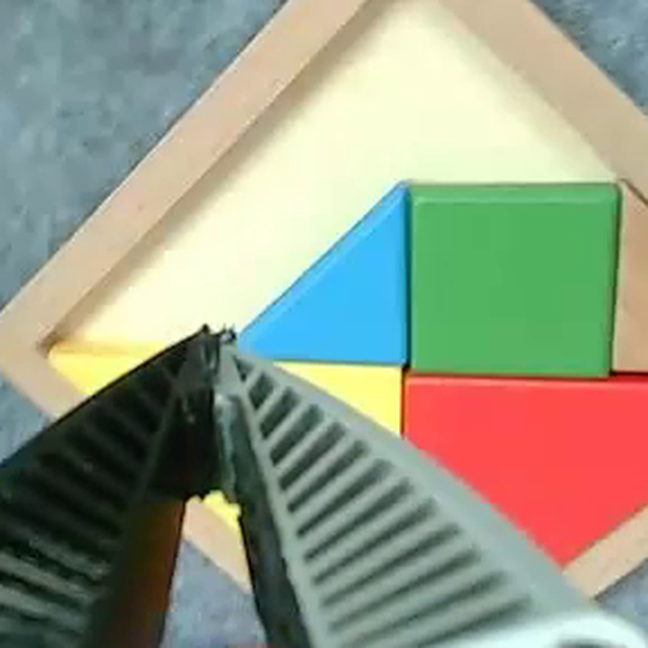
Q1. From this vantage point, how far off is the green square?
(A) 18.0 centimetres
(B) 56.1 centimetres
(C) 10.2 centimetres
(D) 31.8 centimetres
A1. A

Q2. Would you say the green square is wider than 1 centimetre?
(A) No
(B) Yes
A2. B

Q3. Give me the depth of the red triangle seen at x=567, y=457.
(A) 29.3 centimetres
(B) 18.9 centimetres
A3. B

